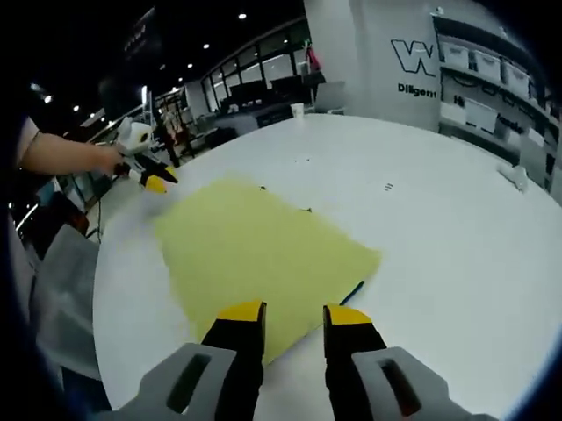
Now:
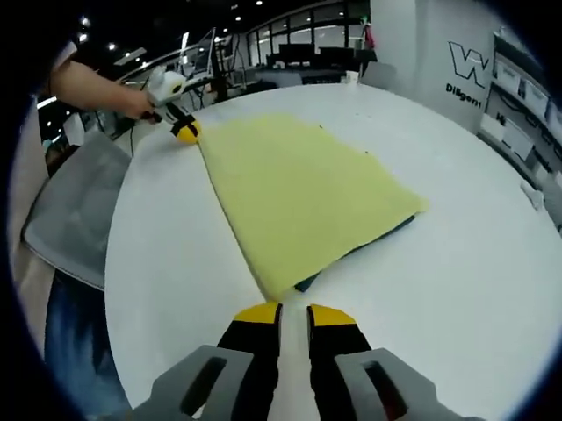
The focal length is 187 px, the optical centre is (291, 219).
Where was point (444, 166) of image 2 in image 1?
[401, 201]
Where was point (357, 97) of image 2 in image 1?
[304, 134]
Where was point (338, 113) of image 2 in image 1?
[275, 168]
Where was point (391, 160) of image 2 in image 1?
[328, 225]
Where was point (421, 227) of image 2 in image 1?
hidden
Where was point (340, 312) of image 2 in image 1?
on the gripper
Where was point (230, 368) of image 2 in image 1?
on the gripper
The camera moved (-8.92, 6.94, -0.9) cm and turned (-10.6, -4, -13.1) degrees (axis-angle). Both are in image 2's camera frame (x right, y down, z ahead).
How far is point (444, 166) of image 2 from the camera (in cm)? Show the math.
Match in image 1: (401, 201)
Lens distortion: too large to triangulate
Depth by eye ≈ 25.7 cm
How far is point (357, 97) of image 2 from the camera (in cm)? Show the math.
Match in image 1: (304, 134)
Lens distortion: too large to triangulate
Depth by eye ≈ 55.4 cm
